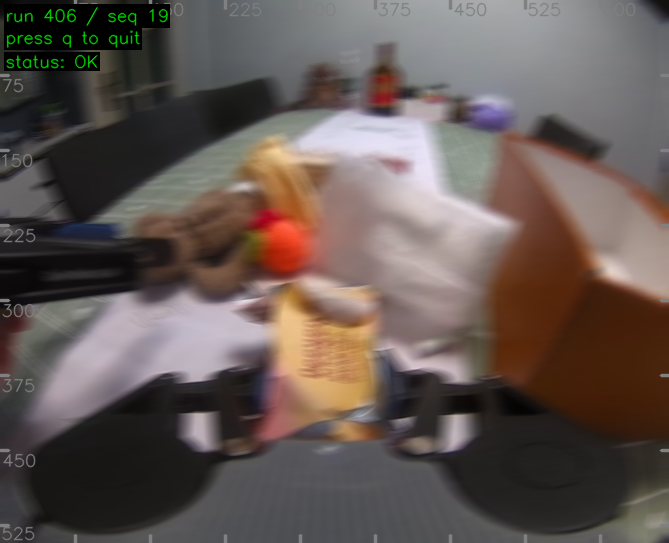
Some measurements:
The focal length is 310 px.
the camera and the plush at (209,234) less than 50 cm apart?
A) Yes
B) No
A) Yes
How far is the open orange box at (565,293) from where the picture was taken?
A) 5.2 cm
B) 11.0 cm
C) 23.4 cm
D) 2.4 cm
B) 11.0 cm
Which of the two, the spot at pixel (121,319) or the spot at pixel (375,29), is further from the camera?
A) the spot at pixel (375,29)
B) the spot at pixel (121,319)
A) the spot at pixel (375,29)
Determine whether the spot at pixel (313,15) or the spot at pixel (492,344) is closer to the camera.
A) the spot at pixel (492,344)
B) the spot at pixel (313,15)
A) the spot at pixel (492,344)
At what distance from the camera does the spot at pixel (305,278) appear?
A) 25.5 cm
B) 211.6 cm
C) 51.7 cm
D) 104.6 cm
A) 25.5 cm
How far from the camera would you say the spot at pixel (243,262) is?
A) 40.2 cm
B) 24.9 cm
B) 24.9 cm
